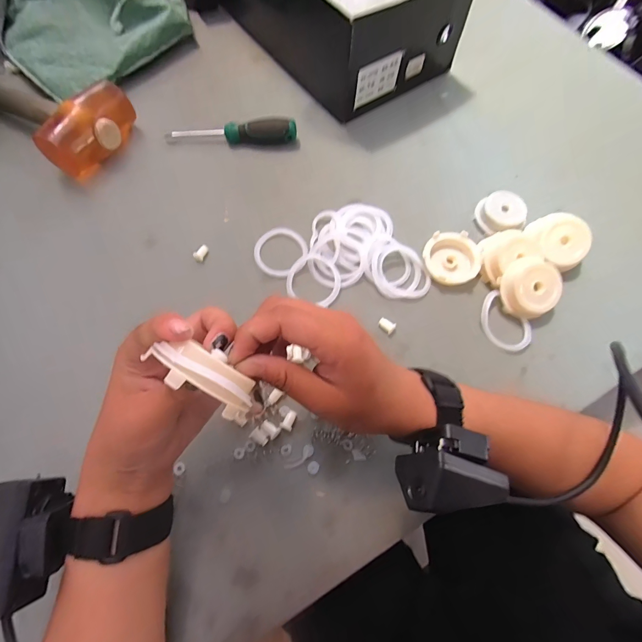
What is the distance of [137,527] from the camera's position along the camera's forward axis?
8.81 inches

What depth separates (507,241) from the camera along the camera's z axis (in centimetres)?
34.3

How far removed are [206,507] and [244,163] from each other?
37.3 centimetres

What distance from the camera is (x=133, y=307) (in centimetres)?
34.4

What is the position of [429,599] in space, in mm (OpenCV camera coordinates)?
(126, 327, 410)

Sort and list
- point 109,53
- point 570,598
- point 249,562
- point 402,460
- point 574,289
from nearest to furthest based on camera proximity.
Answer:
point 402,460 → point 249,562 → point 570,598 → point 109,53 → point 574,289

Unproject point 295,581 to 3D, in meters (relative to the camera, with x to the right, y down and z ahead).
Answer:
(-0.020, 0.199, 0.268)

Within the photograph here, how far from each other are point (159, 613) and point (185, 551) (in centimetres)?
4.5

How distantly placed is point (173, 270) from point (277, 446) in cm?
20.9

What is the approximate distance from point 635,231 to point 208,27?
67.2 cm

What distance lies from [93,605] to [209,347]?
0.170 metres

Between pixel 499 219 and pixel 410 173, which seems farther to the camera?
pixel 410 173

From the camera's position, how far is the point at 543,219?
0.363 metres

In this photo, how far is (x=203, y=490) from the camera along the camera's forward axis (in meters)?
0.292

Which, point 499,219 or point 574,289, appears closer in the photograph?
point 499,219

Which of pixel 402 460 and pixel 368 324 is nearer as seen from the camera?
pixel 402 460

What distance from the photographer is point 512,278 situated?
0.335 metres

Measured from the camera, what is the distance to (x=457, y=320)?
0.364m

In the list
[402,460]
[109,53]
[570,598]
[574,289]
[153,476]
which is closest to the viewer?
[402,460]

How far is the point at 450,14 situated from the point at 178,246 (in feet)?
1.371

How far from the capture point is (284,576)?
0.268m

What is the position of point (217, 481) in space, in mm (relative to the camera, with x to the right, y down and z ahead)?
(-87, 134, 293)

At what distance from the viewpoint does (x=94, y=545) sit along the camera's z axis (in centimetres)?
21.1
